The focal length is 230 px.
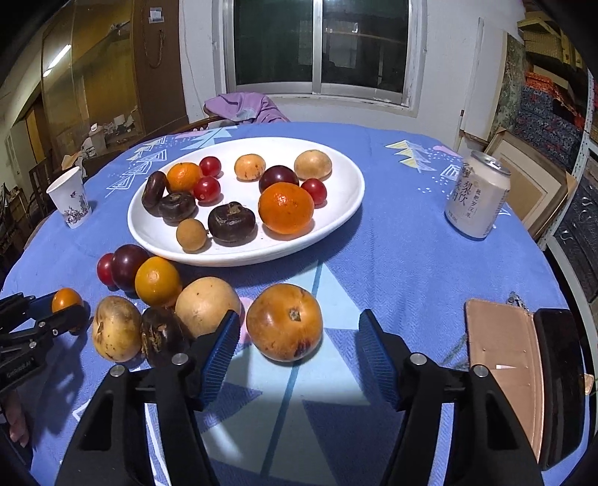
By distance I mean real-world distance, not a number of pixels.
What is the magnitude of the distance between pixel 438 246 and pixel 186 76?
153.9cm

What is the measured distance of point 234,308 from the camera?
13.7 centimetres

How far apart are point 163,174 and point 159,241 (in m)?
0.08

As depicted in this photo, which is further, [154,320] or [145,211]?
[145,211]

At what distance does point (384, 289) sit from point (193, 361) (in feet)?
0.47

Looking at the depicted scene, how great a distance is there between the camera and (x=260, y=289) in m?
0.17

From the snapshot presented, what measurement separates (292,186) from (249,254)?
0.07 m

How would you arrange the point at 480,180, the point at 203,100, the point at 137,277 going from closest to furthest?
the point at 137,277 < the point at 480,180 < the point at 203,100

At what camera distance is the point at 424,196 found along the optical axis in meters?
0.27

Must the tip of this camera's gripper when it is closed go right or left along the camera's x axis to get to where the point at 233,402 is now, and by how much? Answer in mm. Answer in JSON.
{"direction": "left", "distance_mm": 40}

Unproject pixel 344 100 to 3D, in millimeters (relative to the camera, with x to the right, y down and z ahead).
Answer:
(243, -857, 1048)

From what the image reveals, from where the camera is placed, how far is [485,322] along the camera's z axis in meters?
0.13

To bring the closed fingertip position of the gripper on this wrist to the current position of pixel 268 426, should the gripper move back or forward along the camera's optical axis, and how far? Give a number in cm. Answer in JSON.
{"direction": "back", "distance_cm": 2.7}

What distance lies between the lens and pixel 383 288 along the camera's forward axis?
0.553 feet

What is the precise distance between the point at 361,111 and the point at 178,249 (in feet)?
4.13

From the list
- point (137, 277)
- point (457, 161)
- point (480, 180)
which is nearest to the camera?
point (137, 277)

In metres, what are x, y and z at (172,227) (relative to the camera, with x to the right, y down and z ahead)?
(-0.128, -0.028, 0.206)

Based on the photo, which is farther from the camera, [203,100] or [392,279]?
[203,100]

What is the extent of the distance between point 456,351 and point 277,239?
16.7 cm

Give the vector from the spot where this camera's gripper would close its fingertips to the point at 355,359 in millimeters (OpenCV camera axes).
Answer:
(34, 28, 1)

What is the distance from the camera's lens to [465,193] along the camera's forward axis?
19.3 centimetres

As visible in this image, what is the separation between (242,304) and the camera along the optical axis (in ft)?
0.52

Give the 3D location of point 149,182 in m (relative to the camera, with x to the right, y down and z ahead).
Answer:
(-0.158, -0.076, 0.195)

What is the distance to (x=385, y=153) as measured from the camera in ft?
1.18

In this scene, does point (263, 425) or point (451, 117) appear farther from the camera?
point (451, 117)

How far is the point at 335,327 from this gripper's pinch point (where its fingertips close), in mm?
31

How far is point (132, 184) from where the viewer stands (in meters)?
0.31
